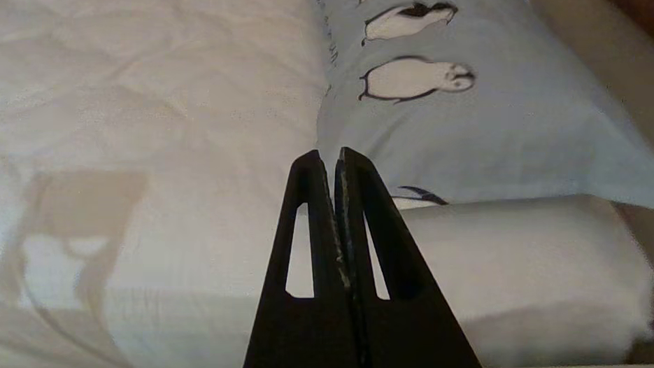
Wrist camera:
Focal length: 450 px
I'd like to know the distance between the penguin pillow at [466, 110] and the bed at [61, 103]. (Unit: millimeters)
540 millimeters.
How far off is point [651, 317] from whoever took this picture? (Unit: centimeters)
52.9 centimeters.
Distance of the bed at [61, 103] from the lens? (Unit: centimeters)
60.9 centimeters.
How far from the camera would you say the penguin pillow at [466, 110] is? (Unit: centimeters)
45.5 centimeters.
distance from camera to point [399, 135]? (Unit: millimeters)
455 millimeters.
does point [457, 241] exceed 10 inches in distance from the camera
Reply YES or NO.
YES.
